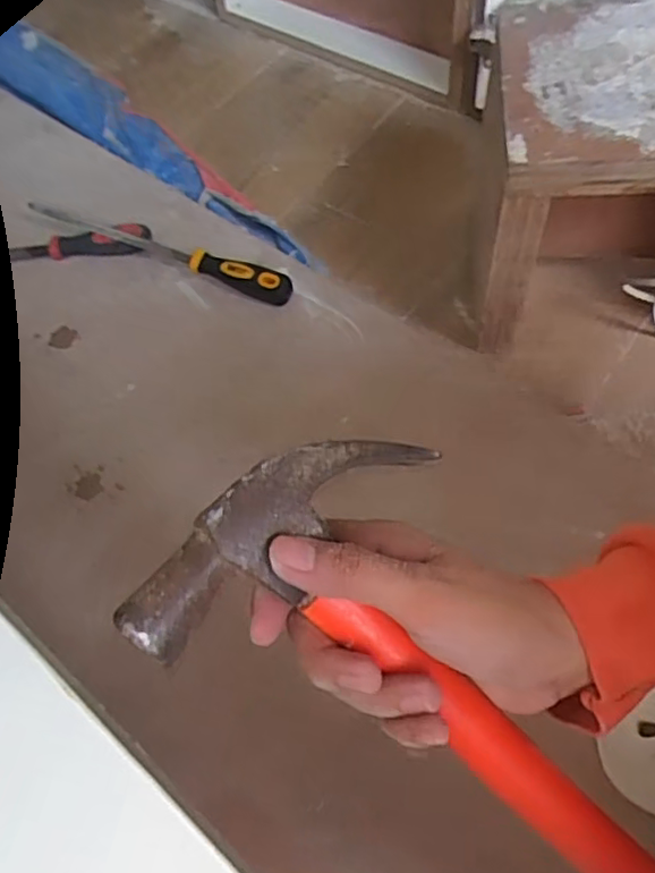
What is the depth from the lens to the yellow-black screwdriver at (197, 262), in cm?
71.8
